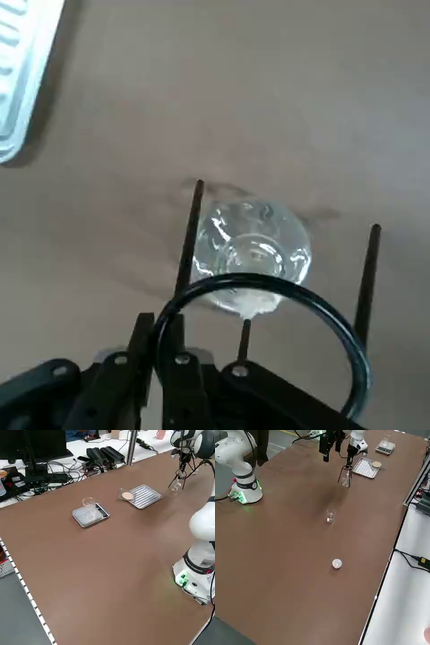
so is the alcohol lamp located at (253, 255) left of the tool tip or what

no

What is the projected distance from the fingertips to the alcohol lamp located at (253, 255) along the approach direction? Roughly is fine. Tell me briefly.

Still 52 mm.

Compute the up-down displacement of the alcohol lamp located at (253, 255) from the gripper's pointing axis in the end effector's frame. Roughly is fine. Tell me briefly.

Looks like 24 mm up.

